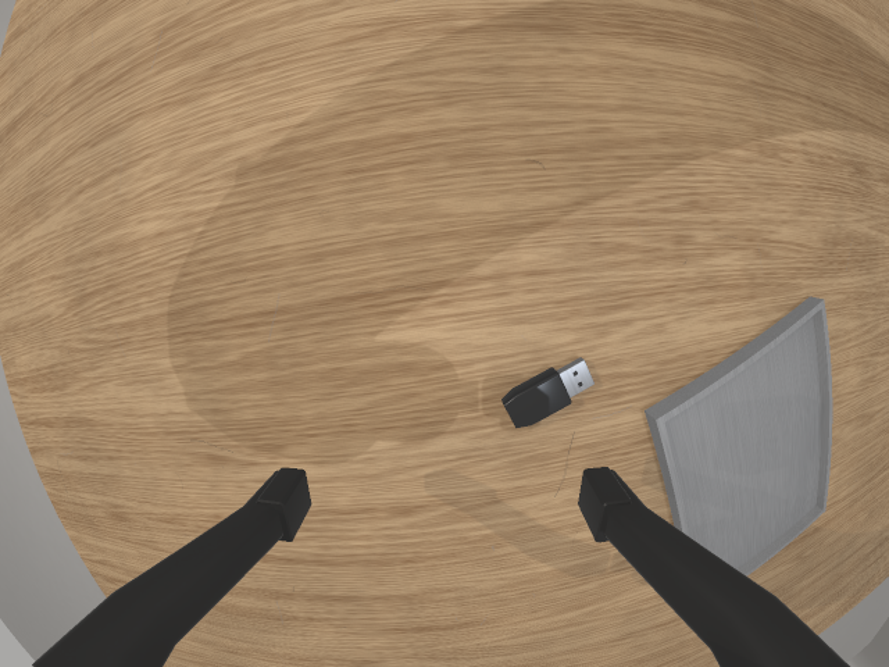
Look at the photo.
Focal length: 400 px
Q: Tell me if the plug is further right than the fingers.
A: Yep.
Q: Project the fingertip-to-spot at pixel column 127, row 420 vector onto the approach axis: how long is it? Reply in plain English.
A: The fingertips would draw level with the spot at pixel column 127, row 420 after a forward move of 44mm.
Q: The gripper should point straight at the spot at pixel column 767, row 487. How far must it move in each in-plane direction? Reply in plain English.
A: Pointing the fingers straight at the spot at pixel column 767, row 487 calls for a shift of 196mm right and 56mm down.
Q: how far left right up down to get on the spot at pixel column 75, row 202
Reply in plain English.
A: Along its own axes, the gripper should go toward the spot at pixel column 75, row 202 by 195mm left and 111mm up.
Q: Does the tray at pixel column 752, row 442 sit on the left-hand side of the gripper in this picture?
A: Nope.
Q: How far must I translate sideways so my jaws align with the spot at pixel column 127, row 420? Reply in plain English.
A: In the left-right direction, the spot at pixel column 127, row 420 is displaced from the claw by 169mm left.
